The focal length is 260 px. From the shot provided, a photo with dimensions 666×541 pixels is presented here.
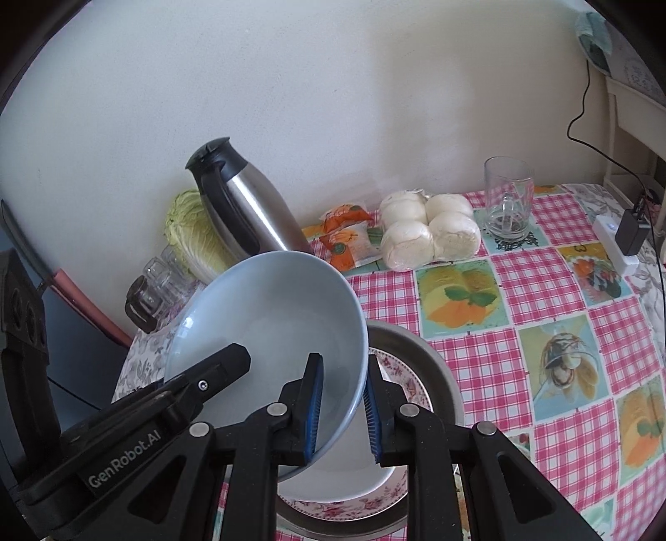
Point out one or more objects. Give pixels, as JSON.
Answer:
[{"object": "white dish", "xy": [345, 487]}]

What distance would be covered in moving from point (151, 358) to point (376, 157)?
670 mm

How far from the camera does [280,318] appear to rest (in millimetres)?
148

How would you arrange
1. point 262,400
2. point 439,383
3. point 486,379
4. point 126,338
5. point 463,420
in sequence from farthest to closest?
point 126,338
point 486,379
point 439,383
point 463,420
point 262,400

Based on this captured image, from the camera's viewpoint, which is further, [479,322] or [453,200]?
[453,200]

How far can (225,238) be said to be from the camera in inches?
14.94

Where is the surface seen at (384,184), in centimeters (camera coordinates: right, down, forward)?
(9.8, -22.8, 49.3)

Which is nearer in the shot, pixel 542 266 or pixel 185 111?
pixel 542 266

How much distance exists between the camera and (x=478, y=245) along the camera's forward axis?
31.4 centimetres

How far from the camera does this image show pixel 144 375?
450 millimetres

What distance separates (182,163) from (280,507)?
25.36 inches

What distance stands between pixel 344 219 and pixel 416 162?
0.193 meters

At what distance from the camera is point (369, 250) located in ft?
1.273

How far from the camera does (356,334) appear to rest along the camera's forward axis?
0.109m

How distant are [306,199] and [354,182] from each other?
11.2 centimetres

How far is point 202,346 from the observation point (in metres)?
0.137

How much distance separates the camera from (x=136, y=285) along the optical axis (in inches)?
19.86

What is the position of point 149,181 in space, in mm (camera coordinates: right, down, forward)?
(-484, -287, 478)
